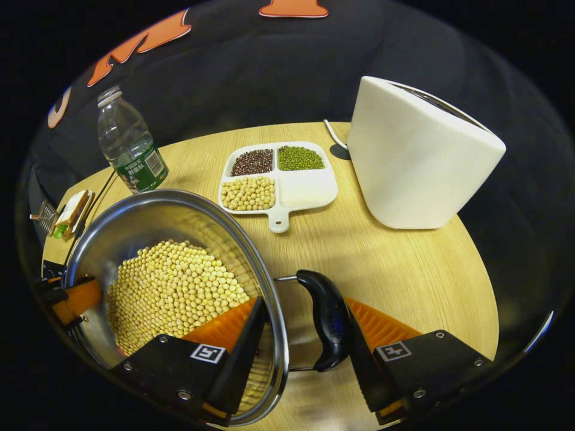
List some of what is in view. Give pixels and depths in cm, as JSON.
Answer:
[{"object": "white appliance", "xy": [417, 155], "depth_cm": 13.3}]

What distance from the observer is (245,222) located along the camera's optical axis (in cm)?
24.2

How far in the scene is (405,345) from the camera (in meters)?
0.056

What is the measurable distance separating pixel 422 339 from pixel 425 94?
1.181 ft

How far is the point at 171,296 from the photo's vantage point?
162mm

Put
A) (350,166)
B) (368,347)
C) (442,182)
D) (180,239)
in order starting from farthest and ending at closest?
(350,166), (180,239), (442,182), (368,347)

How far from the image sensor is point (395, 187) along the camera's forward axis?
0.171m

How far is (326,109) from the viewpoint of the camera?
43.7cm

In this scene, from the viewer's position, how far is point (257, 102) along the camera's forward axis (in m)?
0.392

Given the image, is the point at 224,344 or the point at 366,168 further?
the point at 366,168

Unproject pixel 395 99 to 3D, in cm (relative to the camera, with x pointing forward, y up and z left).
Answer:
(13.5, 13.1, -10.3)

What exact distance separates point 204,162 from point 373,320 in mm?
379

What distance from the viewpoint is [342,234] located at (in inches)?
8.76

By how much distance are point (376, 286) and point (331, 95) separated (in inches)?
19.26

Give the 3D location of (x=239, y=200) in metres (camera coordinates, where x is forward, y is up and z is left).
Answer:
(0.236, 0.021, 0.060)

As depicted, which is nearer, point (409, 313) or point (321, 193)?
point (409, 313)

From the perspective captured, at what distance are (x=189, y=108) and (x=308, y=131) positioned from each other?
310mm

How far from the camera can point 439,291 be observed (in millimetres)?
160
